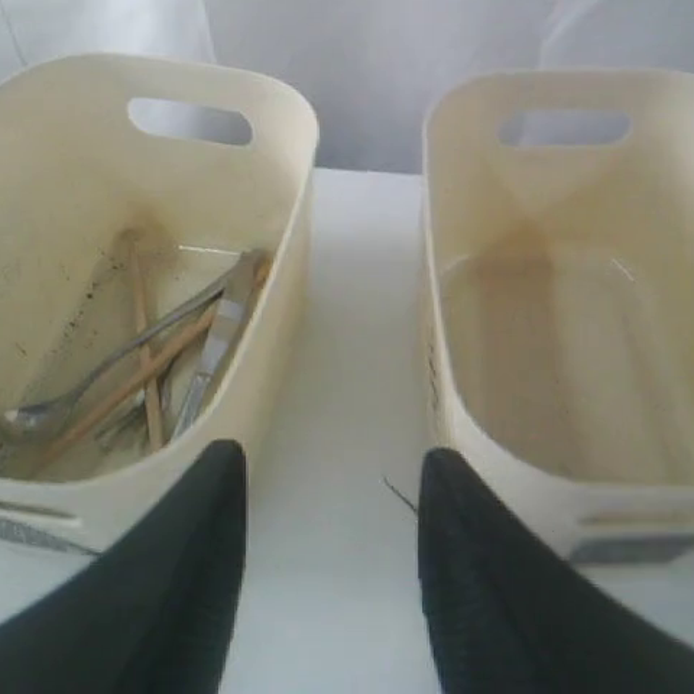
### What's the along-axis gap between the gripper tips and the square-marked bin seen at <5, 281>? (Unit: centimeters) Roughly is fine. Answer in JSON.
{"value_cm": 28}

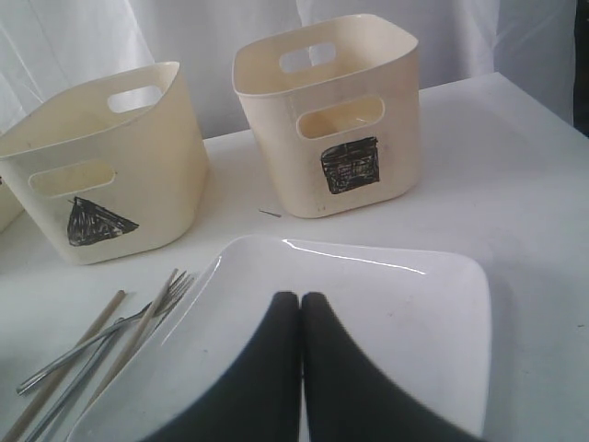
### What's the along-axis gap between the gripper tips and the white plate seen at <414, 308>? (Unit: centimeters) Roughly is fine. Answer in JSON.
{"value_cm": 16}

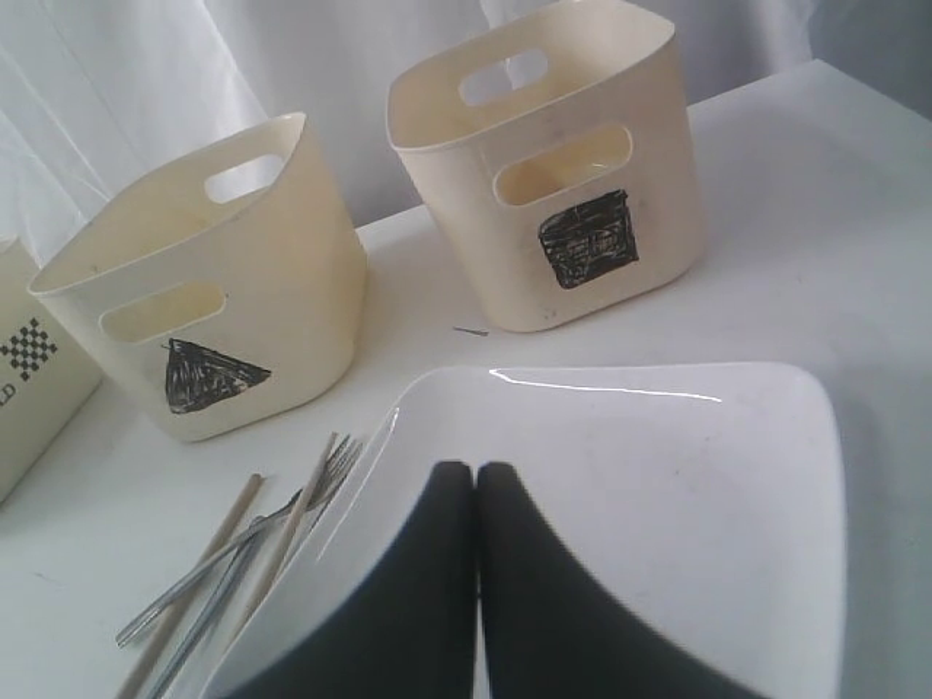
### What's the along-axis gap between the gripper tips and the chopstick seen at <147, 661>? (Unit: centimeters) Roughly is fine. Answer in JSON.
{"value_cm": 18}

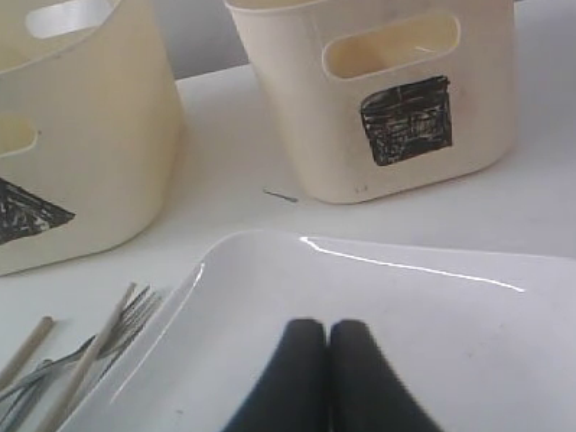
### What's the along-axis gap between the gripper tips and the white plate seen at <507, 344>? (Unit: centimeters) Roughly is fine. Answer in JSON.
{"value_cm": 16}

